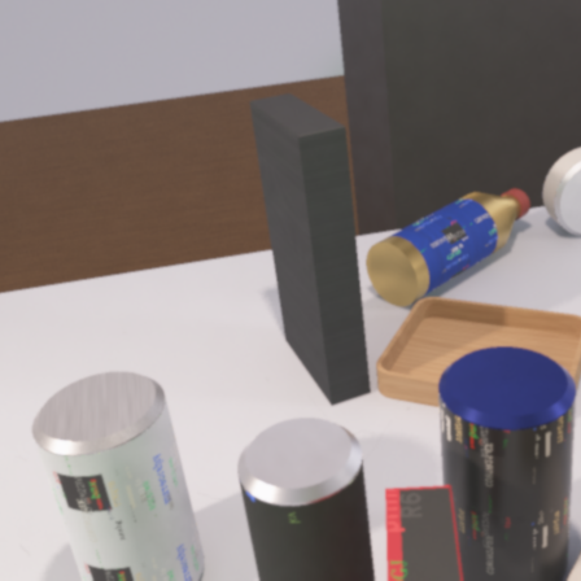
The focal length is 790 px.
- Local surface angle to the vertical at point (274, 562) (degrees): 0
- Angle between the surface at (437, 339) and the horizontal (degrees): 0
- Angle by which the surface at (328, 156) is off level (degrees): 90
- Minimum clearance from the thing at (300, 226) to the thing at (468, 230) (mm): 69
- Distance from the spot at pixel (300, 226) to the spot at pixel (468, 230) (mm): 228
